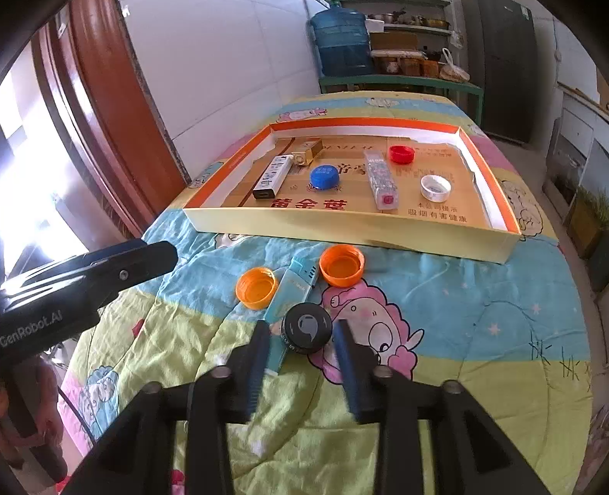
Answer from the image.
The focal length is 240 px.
camera depth of the spot at (x=292, y=335) ... 12.4 centimeters
sensor-to-white cap at pixel (x=436, y=188) distance ... 19.9 centimeters
farther from camera (the red cap at pixel (x=400, y=153) vs the shallow cardboard tray at pixel (x=344, y=227)) ... the red cap
viewer distance to the black round lid at pixel (x=306, y=327) ... 12.7 centimeters
sensor-to-blue cap at pixel (x=323, y=176) distance ... 23.2 centimeters
the white lighter at pixel (x=273, y=176) camera distance ... 25.3 centimeters
larger camera distance the spot at (x=477, y=395) or the cartoon quilt at pixel (x=441, y=304) ... the cartoon quilt at pixel (x=441, y=304)
